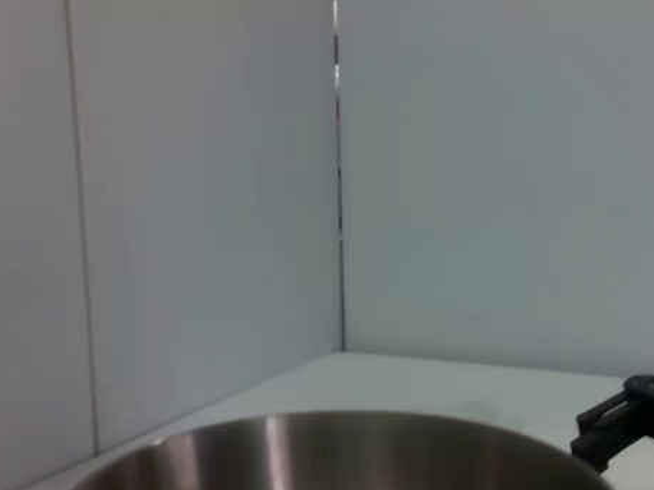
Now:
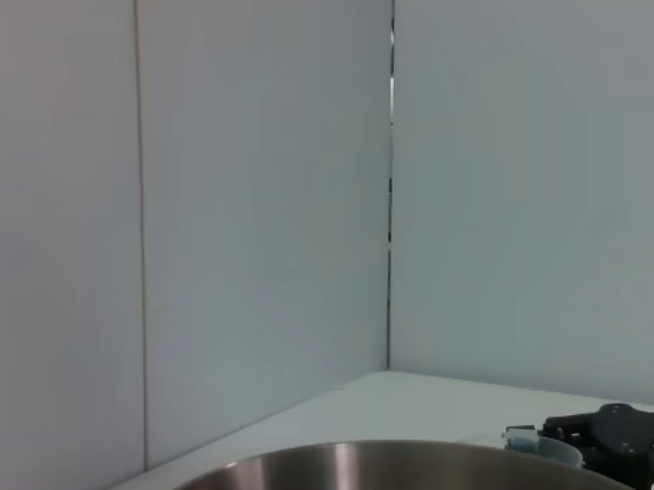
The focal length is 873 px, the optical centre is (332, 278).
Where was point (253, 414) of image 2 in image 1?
[206, 399]
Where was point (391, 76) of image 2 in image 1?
[335, 63]
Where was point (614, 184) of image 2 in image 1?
[552, 159]
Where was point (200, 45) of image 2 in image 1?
[131, 35]
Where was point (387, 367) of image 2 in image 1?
[342, 348]
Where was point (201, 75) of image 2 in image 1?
[134, 65]
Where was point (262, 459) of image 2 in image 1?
[191, 435]
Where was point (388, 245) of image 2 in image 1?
[339, 234]
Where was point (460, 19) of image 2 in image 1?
[397, 2]
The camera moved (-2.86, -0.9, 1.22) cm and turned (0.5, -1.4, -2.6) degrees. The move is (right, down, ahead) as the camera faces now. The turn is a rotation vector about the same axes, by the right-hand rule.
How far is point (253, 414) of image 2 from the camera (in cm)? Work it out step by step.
Same point in image 1: (206, 399)
Lens distortion: small
With the camera's turn undone = (206, 399) rotated by (-0.5, 1.4, 2.6) degrees = (222, 401)
Parallax in x = 222 - 253 = -31 px
Pixels from centre = 222 - 332 = -110 px
Depth = (focal length * move right - pixels from centre * move ahead) / parallax = (873 * (-2.86) - (-110) * 1.22) / (-31) = (-2496.78 - (-134.2)) / (-31) = -2362.58 / (-31) = 76.2 cm
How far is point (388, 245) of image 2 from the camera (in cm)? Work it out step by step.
Same point in image 1: (339, 234)
Lens distortion: small
With the camera's turn undone = (339, 234) rotated by (-0.5, 1.4, 2.6) degrees = (362, 242)
Parallax in x = 362 - 388 = -26 px
Pixels from centre = 362 - 332 = 30 px
Depth = (focal length * move right - pixels from centre * move ahead) / parallax = (873 * (-2.86) - 30 * 1.22) / (-26) = (-2496.78 - 36.6) / (-26) = -2533.38 / (-26) = 97.4 cm
